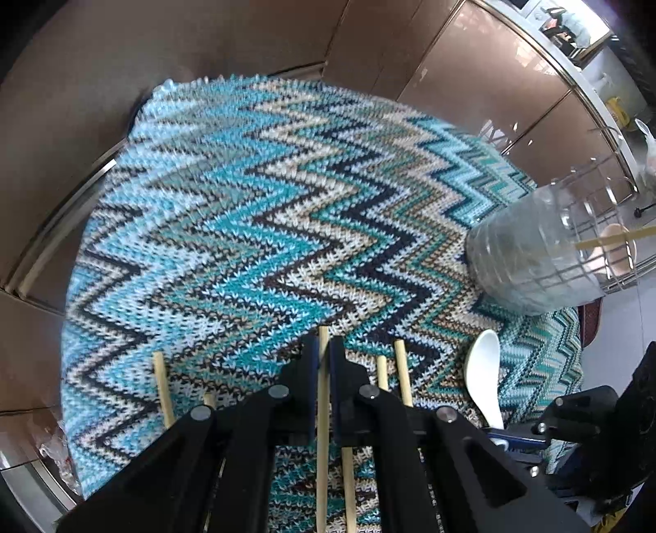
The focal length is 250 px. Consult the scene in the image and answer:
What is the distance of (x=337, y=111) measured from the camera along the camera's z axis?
19.4 cm

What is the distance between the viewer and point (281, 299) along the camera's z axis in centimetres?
13.3

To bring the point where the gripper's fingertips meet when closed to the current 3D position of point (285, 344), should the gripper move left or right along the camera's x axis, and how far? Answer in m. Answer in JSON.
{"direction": "left", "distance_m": 0.020}

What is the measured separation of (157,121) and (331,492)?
29.4 cm

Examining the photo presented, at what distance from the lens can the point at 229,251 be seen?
133 millimetres

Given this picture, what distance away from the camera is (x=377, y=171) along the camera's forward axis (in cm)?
18.3

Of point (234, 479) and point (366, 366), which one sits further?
point (366, 366)

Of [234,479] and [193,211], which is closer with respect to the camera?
[234,479]

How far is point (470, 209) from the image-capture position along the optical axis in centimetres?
20.6

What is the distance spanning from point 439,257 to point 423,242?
0.67 inches

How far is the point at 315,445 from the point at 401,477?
85 mm

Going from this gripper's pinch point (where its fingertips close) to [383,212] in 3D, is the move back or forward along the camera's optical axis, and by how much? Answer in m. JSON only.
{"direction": "forward", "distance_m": 0.040}

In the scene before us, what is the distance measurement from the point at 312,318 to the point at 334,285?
0.92 inches

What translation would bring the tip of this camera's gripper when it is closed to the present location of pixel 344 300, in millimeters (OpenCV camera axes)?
(11, -21, 13)

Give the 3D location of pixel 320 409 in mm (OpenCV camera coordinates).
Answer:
(-2, 69, 118)

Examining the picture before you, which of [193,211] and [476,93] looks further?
[476,93]

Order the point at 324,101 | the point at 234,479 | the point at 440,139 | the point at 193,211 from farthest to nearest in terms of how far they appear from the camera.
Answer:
the point at 440,139 > the point at 324,101 > the point at 193,211 > the point at 234,479

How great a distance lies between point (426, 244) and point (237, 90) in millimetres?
212

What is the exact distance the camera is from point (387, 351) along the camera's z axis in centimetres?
14.1

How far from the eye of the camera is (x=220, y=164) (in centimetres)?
14.8

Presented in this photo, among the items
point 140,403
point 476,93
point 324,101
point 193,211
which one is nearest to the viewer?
point 140,403

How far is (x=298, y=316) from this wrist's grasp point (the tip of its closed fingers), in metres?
0.02

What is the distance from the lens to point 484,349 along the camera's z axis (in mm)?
144

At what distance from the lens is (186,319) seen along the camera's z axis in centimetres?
11.6

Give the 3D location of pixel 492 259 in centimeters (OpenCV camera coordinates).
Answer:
(12.4, -1.2, 15.6)

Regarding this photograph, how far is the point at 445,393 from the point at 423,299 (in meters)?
0.07

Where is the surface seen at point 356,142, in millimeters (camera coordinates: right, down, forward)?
(26, -110, 186)
